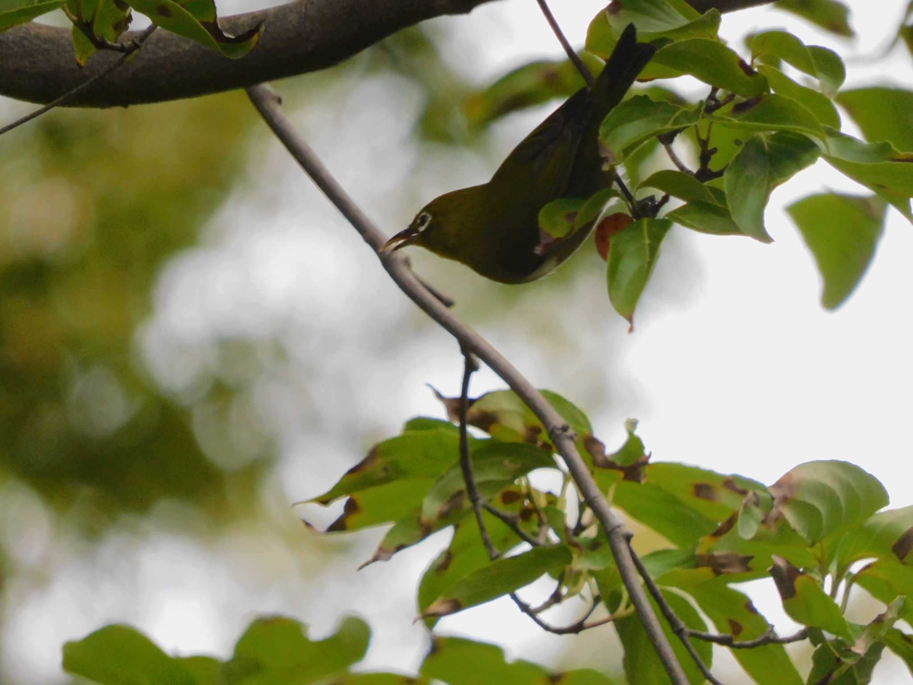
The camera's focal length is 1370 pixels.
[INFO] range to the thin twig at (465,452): 40 centimetres.
